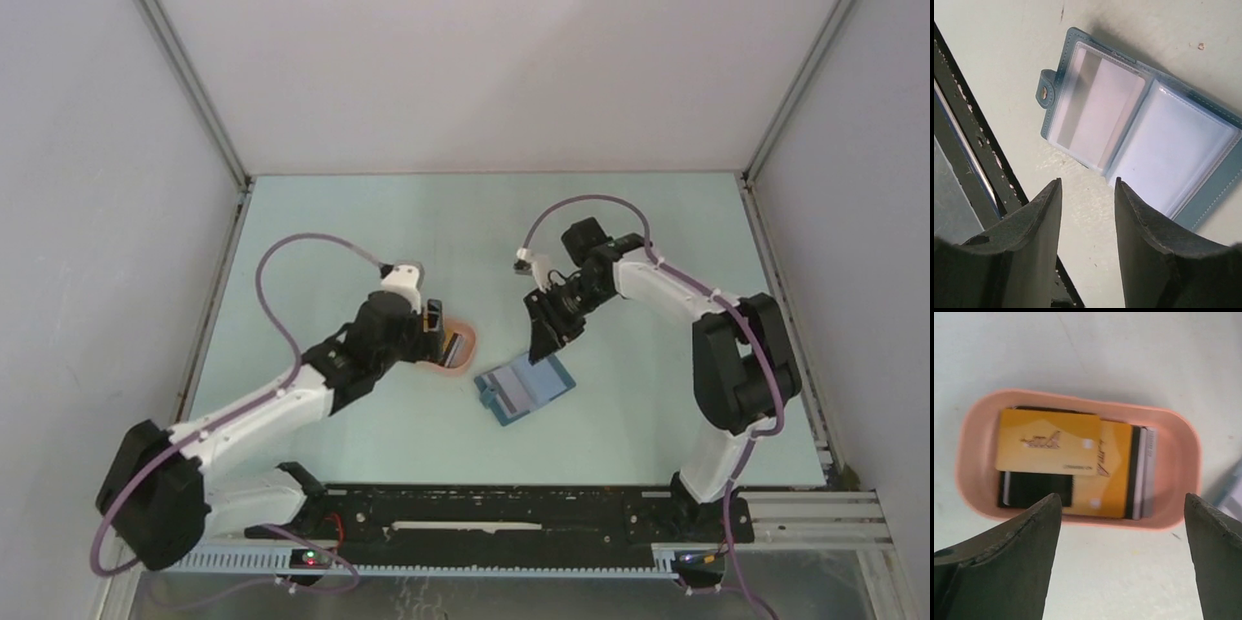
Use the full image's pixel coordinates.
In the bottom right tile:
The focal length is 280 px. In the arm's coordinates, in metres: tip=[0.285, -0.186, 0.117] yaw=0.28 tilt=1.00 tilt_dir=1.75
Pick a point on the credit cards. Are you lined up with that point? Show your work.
Credit cards: pixel (1063, 463)
Where the gripper would land if it went straight down: (1107, 499)
Gap right in the picture ≈ -0.038 m
Gap up in the picture ≈ 0.031 m
Picture right, in the arm's axes = (cos(yaw), sin(yaw)) = (cos(0.28), sin(0.28)) = (0.961, 0.276)
Picture up, in the arm's axes = (-sin(yaw), cos(yaw)) = (-0.276, 0.961)
Move = gap right × picture right + gap up × picture up = -0.038 × (0.961, 0.276) + 0.031 × (-0.276, 0.961) = (-0.045, 0.019) m
New position = tip + move = (0.285, -0.186) + (-0.045, 0.019) = (0.240, -0.167) m
Length of the move = √((-0.045)² + 0.019²) = 0.049 m
Lined up (within 0.02 m)? 0.049 ≥ 0.02, so no
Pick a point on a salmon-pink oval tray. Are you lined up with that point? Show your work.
Salmon-pink oval tray: pixel (973, 440)
Where the gripper would land if it went straight down: (1107, 499)
Gap right in the picture ≈ -0.111 m
Gap up in the picture ≈ 0.049 m
Picture right, in the arm's axes = (cos(yaw), sin(yaw)) = (cos(0.28), sin(0.28)) = (0.961, 0.276)
Picture up, in the arm's axes = (-sin(yaw), cos(yaw)) = (-0.276, 0.961)
Move = gap right × picture right + gap up × picture up = -0.111 × (0.961, 0.276) + 0.049 × (-0.276, 0.961) = (-0.120, 0.016) m
New position = tip + move = (0.285, -0.186) + (-0.120, 0.016) = (0.165, -0.170) m
Length of the move = √((-0.120)² + 0.016²) = 0.121 m
Lined up (within 0.02 m)? 0.121 ≥ 0.02, so no
